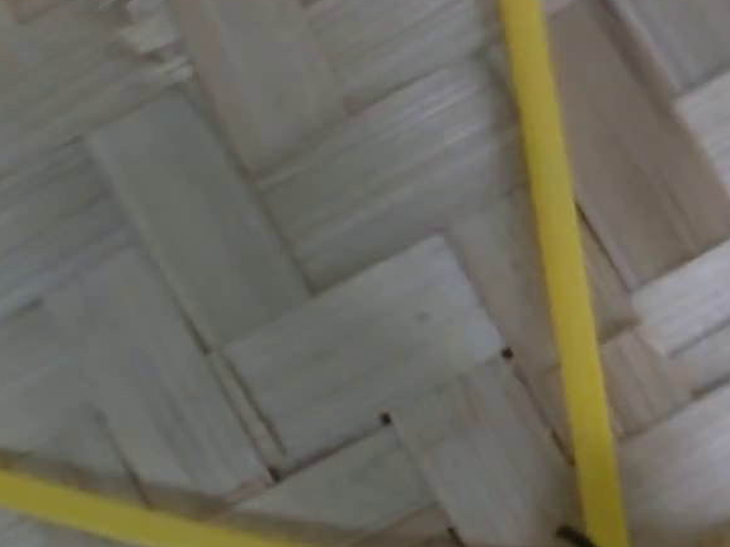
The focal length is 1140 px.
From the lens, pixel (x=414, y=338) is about 13.2 cm away.
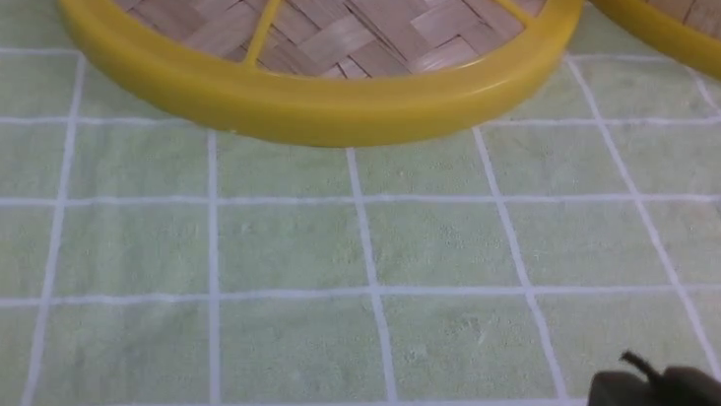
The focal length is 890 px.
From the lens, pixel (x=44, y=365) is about 23.5 cm away.
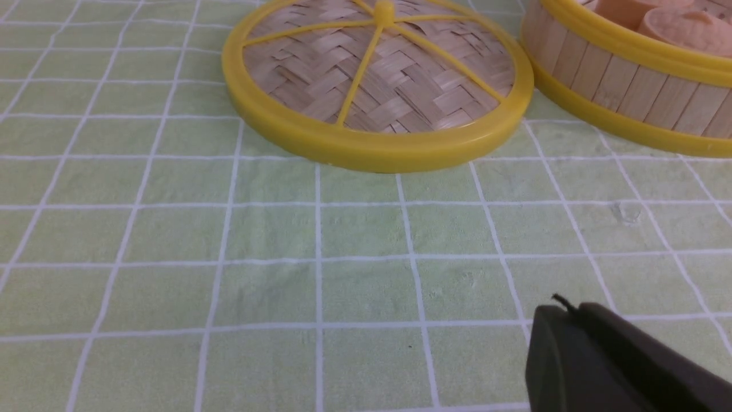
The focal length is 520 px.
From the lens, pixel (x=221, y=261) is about 25.6 cm away.
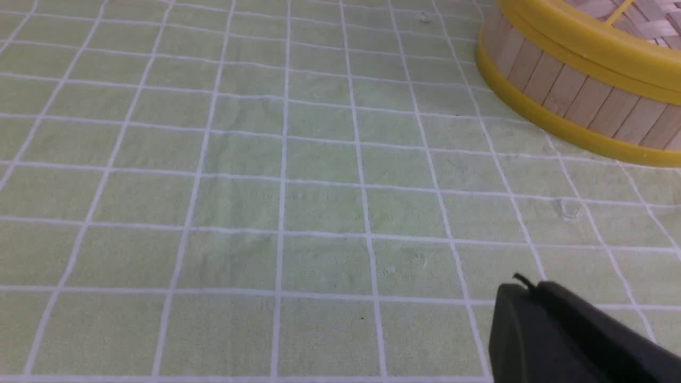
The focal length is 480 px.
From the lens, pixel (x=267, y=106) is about 32.9 cm away.
